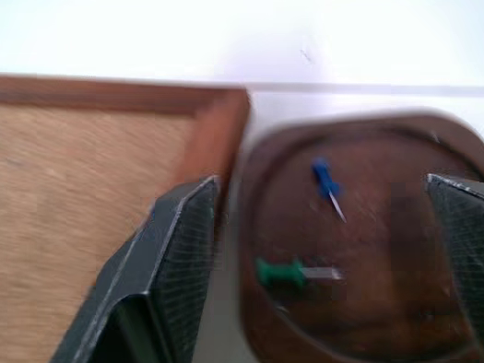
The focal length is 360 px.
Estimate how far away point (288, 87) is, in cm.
17.1
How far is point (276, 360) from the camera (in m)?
0.10
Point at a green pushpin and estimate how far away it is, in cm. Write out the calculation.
Location: (294, 274)
Endpoints: (256, 272), (340, 274)
Size in pixels = sqrt((340 - 256)**2 + (274 - 272)**2) = 84 px
True size ~ 2.6 cm
Distance from the camera = focal length * true size / size in pixels = 360 * 2.6 / 84 = 11.1 cm
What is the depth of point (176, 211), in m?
0.07
